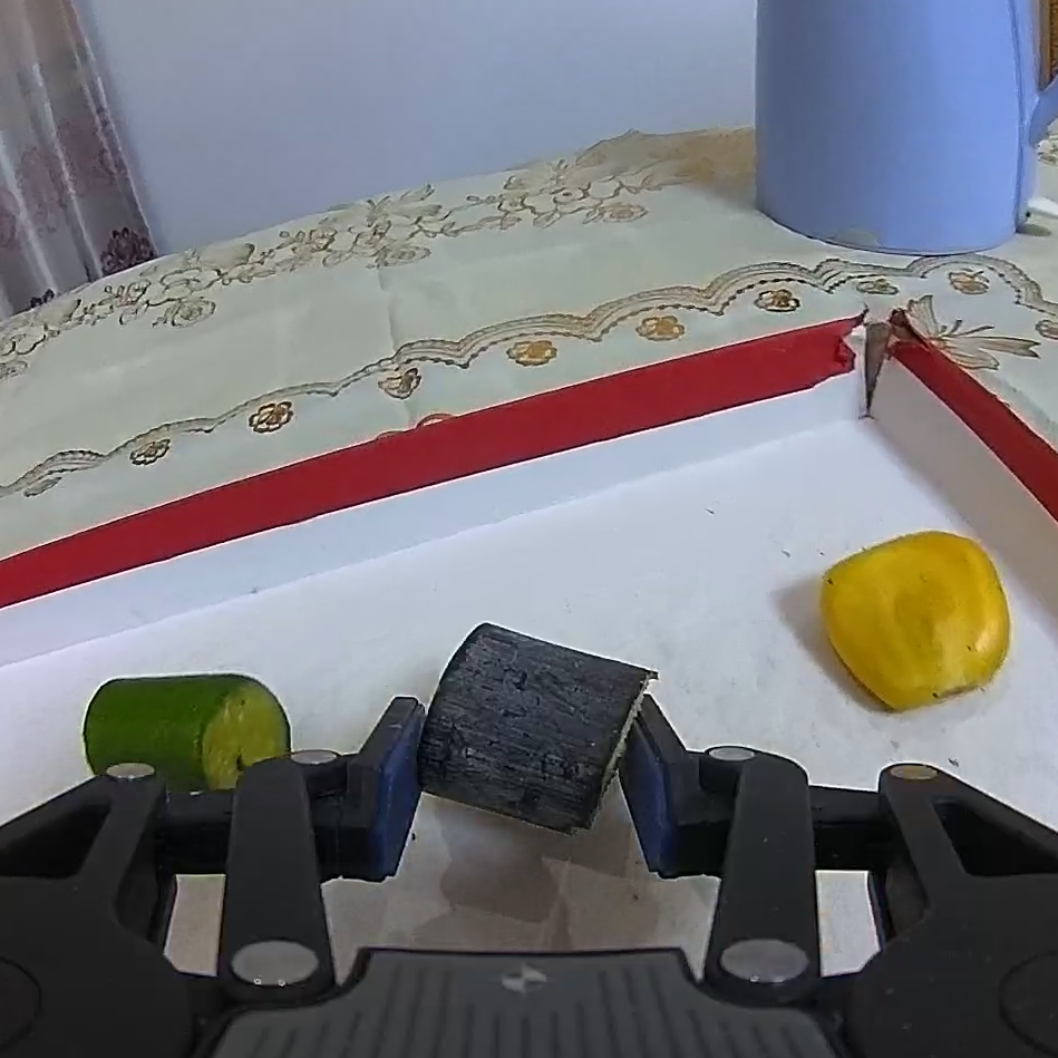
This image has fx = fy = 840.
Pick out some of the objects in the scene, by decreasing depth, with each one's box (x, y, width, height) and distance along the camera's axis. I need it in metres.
yellow fruit: [819, 532, 191, 178], 0.166 m
green cucumber piece: [82, 674, 208, 116], 0.156 m

